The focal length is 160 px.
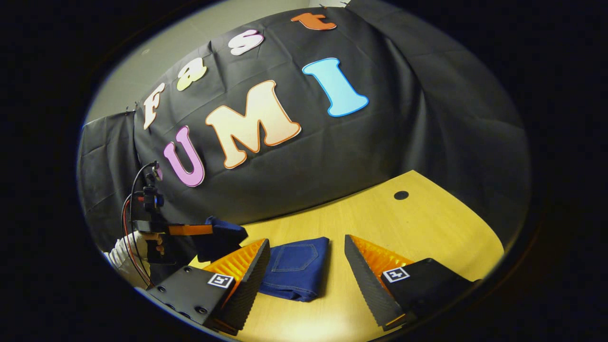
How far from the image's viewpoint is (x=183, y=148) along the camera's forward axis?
57.6 centimetres

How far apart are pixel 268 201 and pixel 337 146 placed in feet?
1.313

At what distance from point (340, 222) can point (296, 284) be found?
288mm

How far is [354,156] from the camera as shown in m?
0.576

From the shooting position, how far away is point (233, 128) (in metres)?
0.558

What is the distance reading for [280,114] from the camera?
0.540 metres

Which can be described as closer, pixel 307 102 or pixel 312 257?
pixel 312 257

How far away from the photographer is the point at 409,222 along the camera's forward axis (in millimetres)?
336

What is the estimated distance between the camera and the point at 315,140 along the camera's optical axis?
1.838 ft

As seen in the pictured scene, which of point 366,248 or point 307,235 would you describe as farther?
point 307,235

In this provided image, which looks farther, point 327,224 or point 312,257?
point 327,224

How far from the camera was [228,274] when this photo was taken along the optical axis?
73 mm

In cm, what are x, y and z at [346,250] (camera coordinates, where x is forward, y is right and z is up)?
(13.4, 4.4, -8.8)

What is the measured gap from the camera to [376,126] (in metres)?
0.536

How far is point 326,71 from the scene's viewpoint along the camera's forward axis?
483mm

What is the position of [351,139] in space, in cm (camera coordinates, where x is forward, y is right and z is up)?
(55.4, 18.2, 15.4)

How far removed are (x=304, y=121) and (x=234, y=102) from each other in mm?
320

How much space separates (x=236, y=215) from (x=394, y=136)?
0.865 m

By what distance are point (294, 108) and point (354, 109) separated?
0.758ft

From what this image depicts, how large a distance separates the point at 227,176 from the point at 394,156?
0.752 m

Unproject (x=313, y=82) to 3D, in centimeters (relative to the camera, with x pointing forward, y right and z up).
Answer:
(50.3, 3.6, 41.4)

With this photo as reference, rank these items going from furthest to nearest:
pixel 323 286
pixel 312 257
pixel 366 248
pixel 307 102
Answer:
pixel 307 102, pixel 312 257, pixel 323 286, pixel 366 248

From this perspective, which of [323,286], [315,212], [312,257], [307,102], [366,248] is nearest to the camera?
[366,248]
